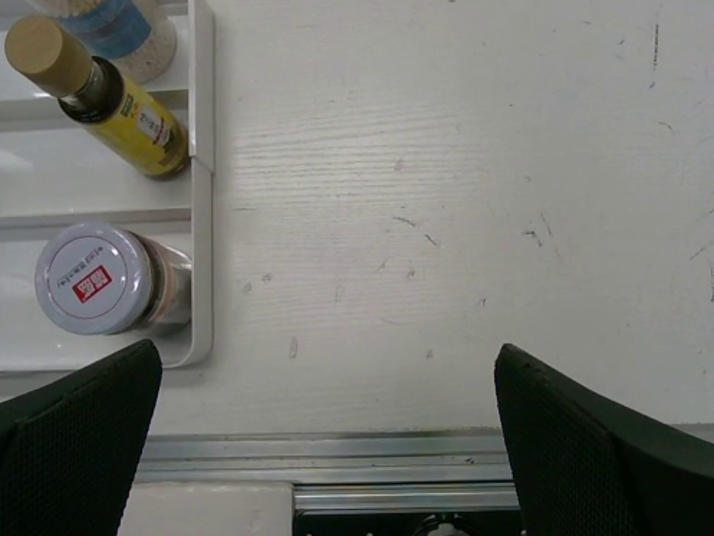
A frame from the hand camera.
Q: Estimate the distance between the camera and the surface at x=438, y=66. No need to be exact.
A: 40 cm
Q: The surface at x=578, y=526 or the surface at x=170, y=362: which one is farther away from the camera?
A: the surface at x=170, y=362
Q: i need the depth for the surface at x=201, y=190
No need to be exact.
A: 37 cm
Q: Work out how far the surface at x=279, y=7 is from the surface at x=201, y=190. No need to be exact.
A: 15 cm
Q: Where along the depth axis is the surface at x=309, y=336, counting from the camera? No need to be exact.
A: 38 cm
Q: The surface at x=279, y=7 is it farther from camera than the surface at x=53, y=92?
A: yes
